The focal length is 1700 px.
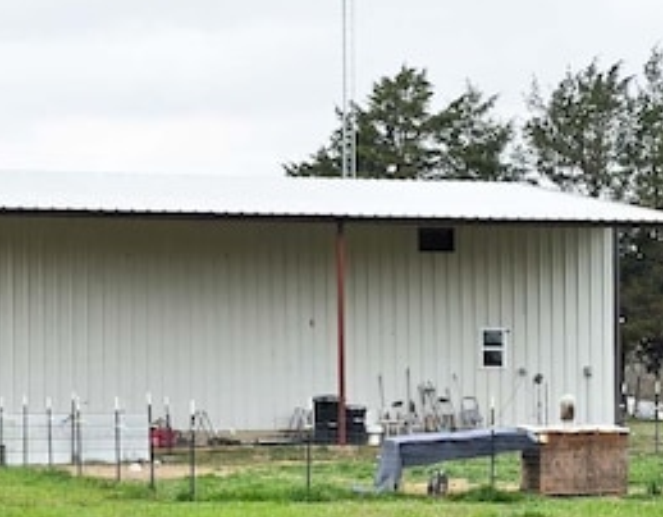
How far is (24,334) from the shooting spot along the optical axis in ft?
86.8

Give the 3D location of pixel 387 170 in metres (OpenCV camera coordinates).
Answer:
(1.65, -2.57, 49.83)

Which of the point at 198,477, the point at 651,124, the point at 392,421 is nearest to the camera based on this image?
the point at 198,477

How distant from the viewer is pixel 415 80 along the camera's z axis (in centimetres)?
5084

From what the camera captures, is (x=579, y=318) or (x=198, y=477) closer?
(x=198, y=477)

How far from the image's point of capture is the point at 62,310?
26.7m

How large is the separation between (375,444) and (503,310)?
3.46 m

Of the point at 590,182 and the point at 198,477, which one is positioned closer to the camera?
the point at 198,477

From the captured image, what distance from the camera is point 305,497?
1564cm

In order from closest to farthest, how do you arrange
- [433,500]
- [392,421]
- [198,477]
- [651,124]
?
[433,500] → [198,477] → [392,421] → [651,124]

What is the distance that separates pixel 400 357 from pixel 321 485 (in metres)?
11.0

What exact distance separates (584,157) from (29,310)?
26.1 metres

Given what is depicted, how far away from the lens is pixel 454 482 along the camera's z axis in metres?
17.5

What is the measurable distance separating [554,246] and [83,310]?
26.3ft

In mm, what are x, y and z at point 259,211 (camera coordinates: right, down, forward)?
(-1065, -703, 25653)

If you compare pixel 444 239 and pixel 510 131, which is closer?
pixel 444 239

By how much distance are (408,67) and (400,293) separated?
23.6 meters

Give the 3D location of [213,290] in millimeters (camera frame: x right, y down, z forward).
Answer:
(-1884, 520, 27496)

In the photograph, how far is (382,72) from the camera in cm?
5123

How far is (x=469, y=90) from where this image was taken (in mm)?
51670

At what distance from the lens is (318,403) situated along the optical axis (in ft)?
88.1

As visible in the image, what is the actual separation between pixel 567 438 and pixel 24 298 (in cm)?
1275

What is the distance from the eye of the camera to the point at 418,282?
28.4 metres
